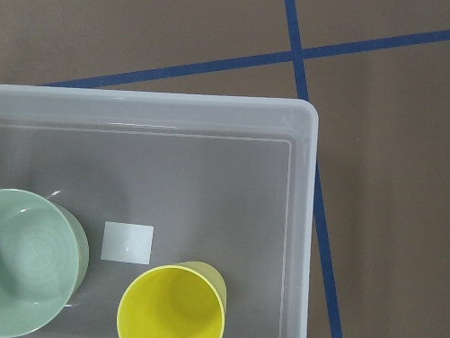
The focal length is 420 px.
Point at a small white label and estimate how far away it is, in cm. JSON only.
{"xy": [127, 242], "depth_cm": 38.7}
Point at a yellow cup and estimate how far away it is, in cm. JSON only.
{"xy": [173, 306], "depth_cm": 37.3}
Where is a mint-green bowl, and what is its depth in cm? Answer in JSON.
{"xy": [38, 242], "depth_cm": 38.6}
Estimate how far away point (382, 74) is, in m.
0.40
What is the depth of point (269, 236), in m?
0.38
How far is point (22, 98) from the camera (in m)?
0.31
